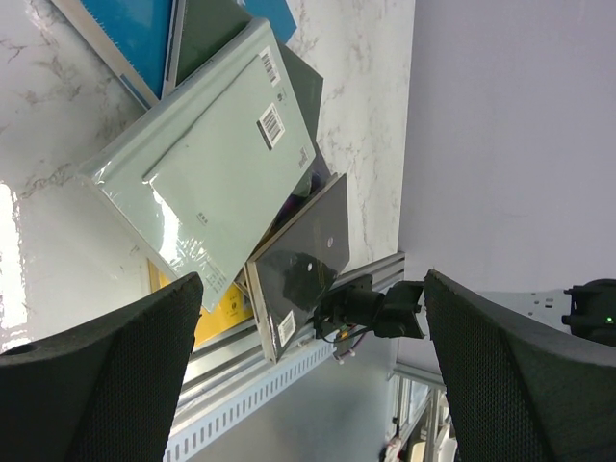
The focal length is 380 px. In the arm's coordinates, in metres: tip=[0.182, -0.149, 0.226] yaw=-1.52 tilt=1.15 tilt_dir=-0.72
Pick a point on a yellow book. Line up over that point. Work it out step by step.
Yellow book: at (232, 310)
Where the gripper would land: (51, 232)
Error right in the picture ≈ 0.164 m
Error up in the picture ≈ -0.110 m
Picture right, in the arm's axes = (cos(yaw), sin(yaw)) = (cos(-1.52), sin(-1.52)) = (0.051, -0.999)
Picture up, in the arm's axes = (-sin(yaw), cos(yaw)) = (0.999, 0.051)
Move = error right · picture right + error up · picture up = 0.164 · (0.051, -0.999) + (-0.110) · (0.999, 0.051) = (-0.102, -0.169) m
Target = tip + move = (0.182, -0.149) + (-0.102, -0.169) = (0.080, -0.318) m
Distance to move = √((-0.102)² + (-0.169)²) = 0.197 m
Already lined up (within 0.02 m)? 0.197 ≥ 0.02, so no
